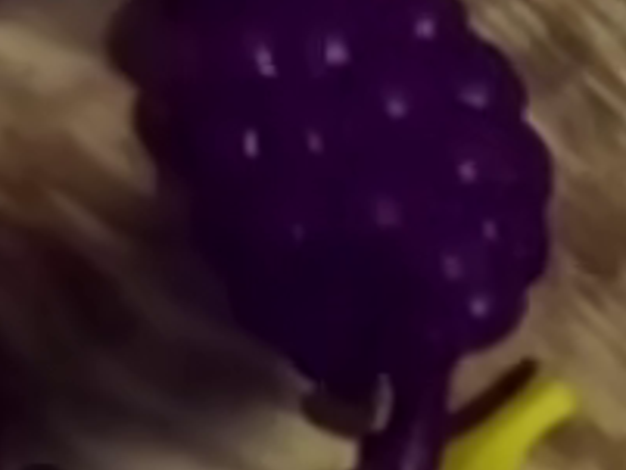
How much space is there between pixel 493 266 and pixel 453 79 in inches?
1.38

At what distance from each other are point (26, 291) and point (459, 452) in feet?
0.32

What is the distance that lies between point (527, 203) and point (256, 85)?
0.180 feet

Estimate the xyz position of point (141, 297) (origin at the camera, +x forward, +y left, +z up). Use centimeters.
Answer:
(25.4, 3.6, -1.3)

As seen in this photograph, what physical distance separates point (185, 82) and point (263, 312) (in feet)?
0.14

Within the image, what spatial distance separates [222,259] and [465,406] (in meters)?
0.07

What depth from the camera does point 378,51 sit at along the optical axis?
0.687 feet

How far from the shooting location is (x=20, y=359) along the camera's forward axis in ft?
0.82

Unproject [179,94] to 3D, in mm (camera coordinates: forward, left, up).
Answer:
(217, 24, 25)

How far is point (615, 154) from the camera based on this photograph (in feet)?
0.88

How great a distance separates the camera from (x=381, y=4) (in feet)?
0.69

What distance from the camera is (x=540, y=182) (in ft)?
0.73

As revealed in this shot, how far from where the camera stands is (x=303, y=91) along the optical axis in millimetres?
208

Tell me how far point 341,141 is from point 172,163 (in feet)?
0.12

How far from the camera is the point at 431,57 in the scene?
8.34 inches

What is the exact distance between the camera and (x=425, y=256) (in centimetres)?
21.2

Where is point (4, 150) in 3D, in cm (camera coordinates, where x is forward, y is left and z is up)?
(24.5, 6.4, 1.8)

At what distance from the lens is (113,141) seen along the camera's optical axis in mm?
249
